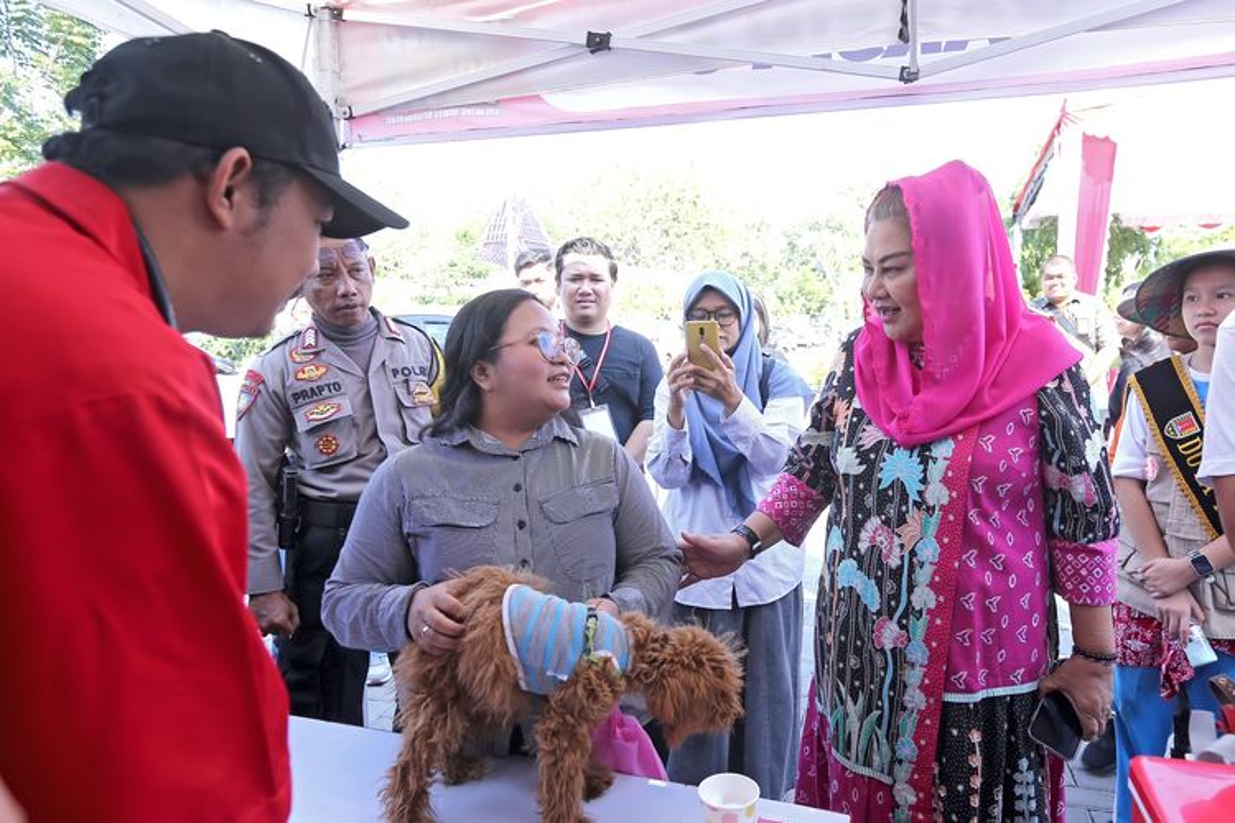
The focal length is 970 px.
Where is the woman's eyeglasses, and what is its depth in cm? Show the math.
Position in the image: (552, 348)
Edge pixels: (491, 348), (582, 351)
Span in the image = √((582 − 491)² + (351 − 348)²) = 91 px
Physical span ≈ 12.9 cm
Distance = focal length × physical span / span in the image = 970 × 12.9 / 91 = 137.5 cm
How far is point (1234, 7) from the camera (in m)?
1.999
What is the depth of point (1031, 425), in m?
1.220
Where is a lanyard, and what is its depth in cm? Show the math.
Position in the image: (598, 364)
Edge pixels: (588, 402), (606, 323)
Span in the image = √((606 − 588)² + (402 − 323)²) = 81 px
Physical span ≈ 19.7 cm
Distance = focal length × physical span / span in the image = 970 × 19.7 / 81 = 235.9 cm
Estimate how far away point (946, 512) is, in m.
1.214
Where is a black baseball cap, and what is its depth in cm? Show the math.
Position in the image: (226, 111)
Edge pixels: (101, 58), (404, 219)
Span in the image = √((404 − 101)² + (219 − 58)²) = 343 px
Physical span ≈ 28.9 cm
Distance = focal length × physical span / span in the image = 970 × 28.9 / 343 = 81.7 cm
